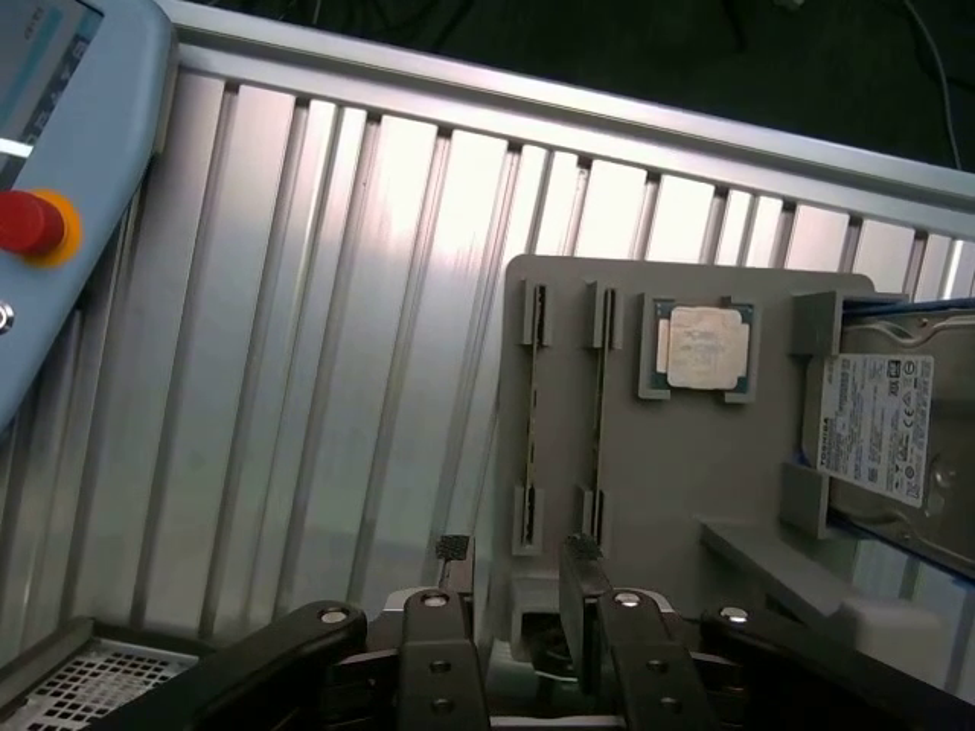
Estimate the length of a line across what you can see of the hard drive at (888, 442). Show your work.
Physical span ≈ 10.5 cm
Opposite edges: (888, 306), (888, 541)
Span in pixels = 541 - 306 = 235 px
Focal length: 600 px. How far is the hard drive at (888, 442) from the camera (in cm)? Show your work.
Depth = focal length · physical span / span in pixels = 600 · 10.5 / 235 = 26.8 cm
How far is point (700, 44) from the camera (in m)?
1.16
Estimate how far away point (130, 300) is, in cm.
32.8
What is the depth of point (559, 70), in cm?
114.2
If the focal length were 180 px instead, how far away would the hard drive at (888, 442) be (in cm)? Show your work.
Depth = focal length · physical span / span in pixels = 180 · 10.5 / 235 = 8.0 cm
